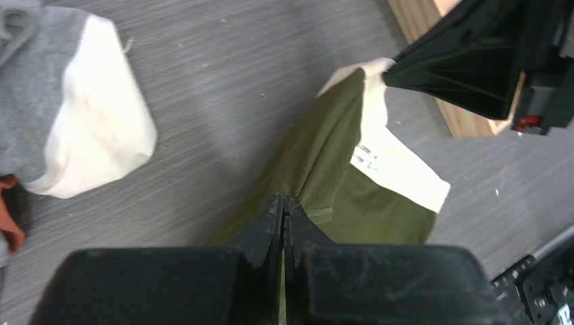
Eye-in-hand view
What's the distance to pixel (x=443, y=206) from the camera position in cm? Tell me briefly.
I'd estimate 32.7 cm.
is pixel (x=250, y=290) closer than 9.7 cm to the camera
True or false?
True.
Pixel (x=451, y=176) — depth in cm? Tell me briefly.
About 32.9 cm from the camera.
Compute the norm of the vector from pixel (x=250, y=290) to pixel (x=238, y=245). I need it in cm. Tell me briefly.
Just about 2.8 cm.
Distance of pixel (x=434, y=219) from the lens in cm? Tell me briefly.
Around 31.8 cm.
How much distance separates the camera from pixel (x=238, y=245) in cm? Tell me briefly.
Its depth is about 7.9 cm.
